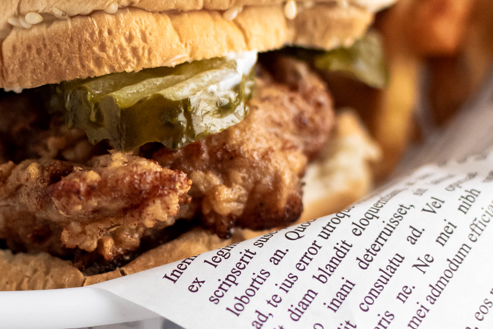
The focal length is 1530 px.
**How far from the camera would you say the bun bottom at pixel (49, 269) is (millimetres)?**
261 millimetres

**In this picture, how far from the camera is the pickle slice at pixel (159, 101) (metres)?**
0.258 metres

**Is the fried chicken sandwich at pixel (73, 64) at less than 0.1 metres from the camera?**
no

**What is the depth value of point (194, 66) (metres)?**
0.262 metres

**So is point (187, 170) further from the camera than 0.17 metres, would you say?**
yes

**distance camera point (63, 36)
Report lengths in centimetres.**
25.6 centimetres

